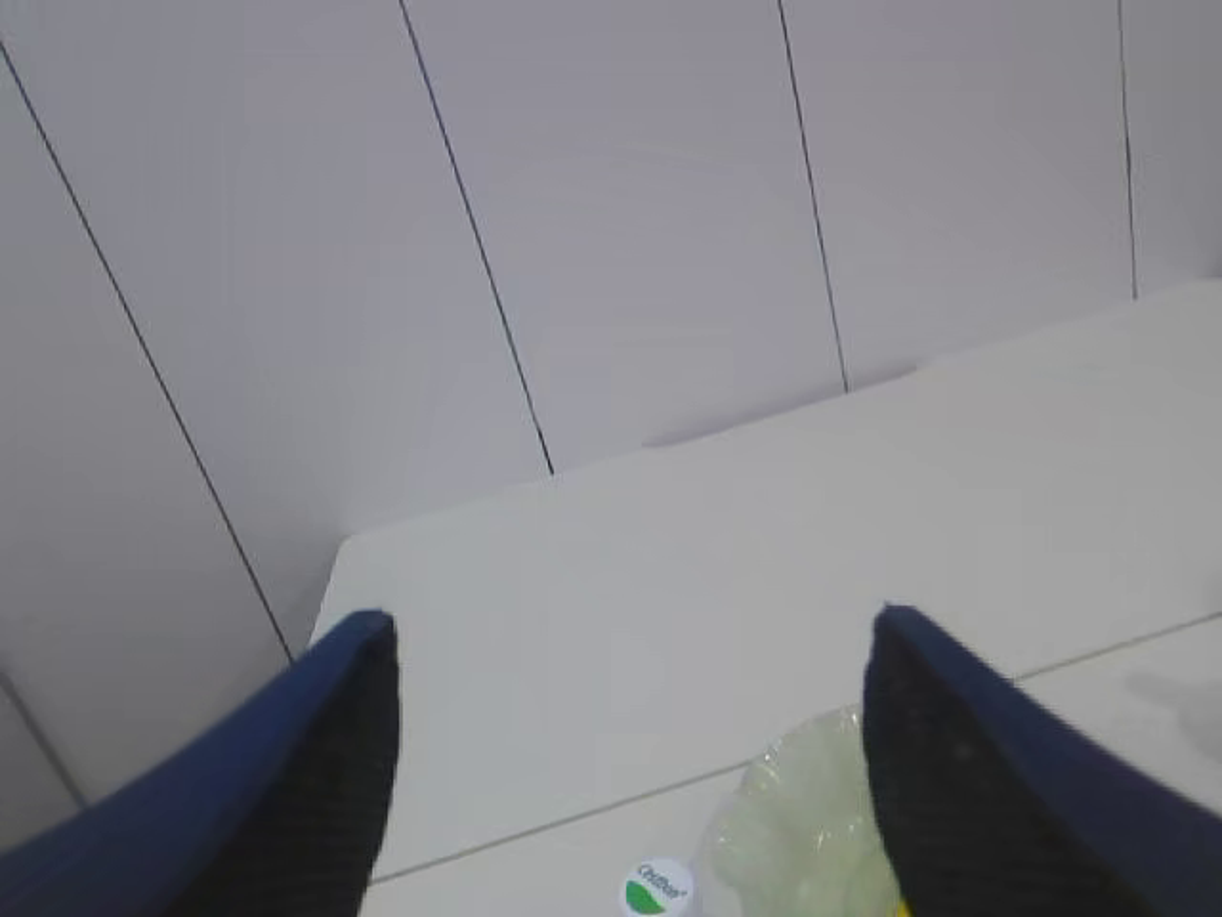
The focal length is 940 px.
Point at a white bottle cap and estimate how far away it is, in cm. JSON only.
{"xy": [657, 887], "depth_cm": 36.1}
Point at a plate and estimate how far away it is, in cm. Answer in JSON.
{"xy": [791, 831], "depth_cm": 56.3}
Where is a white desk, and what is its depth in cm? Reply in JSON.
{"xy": [764, 572], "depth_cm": 88.7}
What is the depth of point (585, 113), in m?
1.040
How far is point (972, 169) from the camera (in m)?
1.142
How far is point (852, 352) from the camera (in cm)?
121.4
